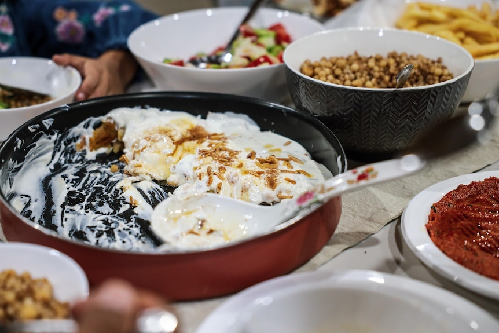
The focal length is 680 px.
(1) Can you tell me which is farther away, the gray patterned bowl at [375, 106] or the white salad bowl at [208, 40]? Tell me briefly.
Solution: The farther one is the white salad bowl.
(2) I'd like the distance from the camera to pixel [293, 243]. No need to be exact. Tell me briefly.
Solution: Depth: 21 inches.
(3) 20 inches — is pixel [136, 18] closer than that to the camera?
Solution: no
